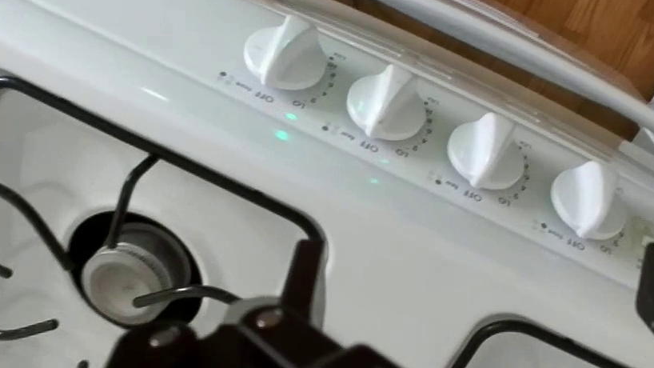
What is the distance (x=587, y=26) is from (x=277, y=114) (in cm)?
98.0

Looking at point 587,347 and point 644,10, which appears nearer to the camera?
point 587,347

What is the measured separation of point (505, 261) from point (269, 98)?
6.73 inches

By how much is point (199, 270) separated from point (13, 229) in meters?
0.131

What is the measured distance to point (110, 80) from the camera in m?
0.347

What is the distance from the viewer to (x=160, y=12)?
385 mm

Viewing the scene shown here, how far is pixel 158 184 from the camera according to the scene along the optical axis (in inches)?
15.09

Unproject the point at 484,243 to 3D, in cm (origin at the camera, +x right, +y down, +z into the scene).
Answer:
(9.1, 3.5, 33.5)

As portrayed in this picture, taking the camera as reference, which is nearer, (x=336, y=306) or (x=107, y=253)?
(x=336, y=306)

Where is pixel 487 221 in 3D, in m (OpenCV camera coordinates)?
(0.097, 0.022, 0.347)

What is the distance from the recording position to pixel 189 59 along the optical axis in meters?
0.365

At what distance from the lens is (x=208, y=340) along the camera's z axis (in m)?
0.117

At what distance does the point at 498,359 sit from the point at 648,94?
1.009 meters

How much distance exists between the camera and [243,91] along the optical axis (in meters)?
0.360

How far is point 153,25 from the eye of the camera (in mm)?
376

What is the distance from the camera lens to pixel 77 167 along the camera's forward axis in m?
0.394

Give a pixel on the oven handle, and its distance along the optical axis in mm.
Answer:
[452,13], 428 mm

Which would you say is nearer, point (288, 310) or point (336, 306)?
point (288, 310)
